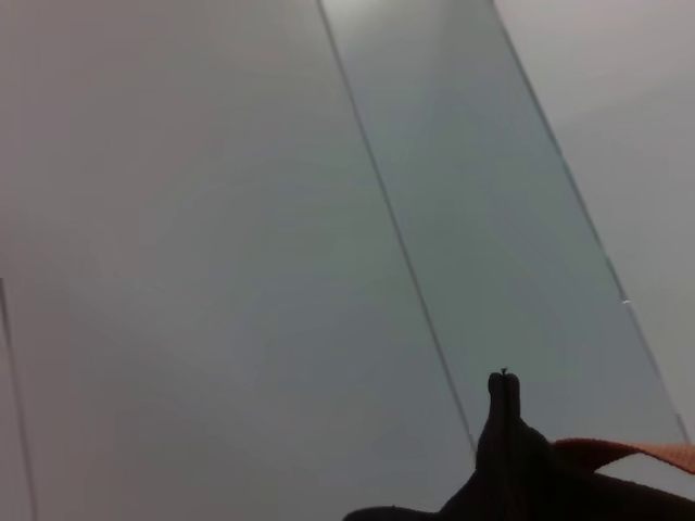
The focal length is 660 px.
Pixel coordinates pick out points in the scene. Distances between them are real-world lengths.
Work out how far point [365, 149] is from point [245, 73]. Roughly is fine. 0.16 m
Give me the depth of point [274, 437]. Roughly is fine. 0.52 m
How distant is point [236, 224] from point [133, 398]? Roughly is fine. 0.18 m
What depth does the camera see point [245, 73] at? Roughly is fine. 0.65 m
Which is closer: point [569, 110], point [236, 224]? point [236, 224]
